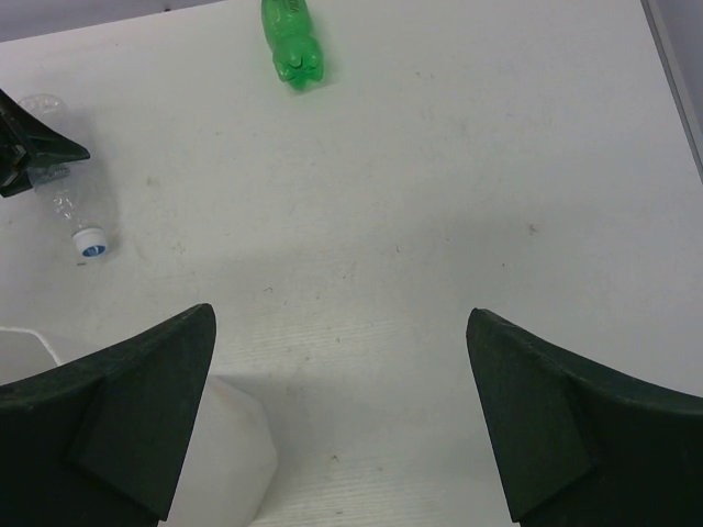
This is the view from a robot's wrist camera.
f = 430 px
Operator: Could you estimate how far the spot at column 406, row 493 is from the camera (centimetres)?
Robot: 41.0 centimetres.
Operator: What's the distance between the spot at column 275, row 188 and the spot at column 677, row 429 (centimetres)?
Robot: 48.3 centimetres.
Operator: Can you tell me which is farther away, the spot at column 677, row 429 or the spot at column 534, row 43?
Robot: The spot at column 534, row 43.
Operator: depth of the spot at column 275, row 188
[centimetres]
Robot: 50.7 centimetres.
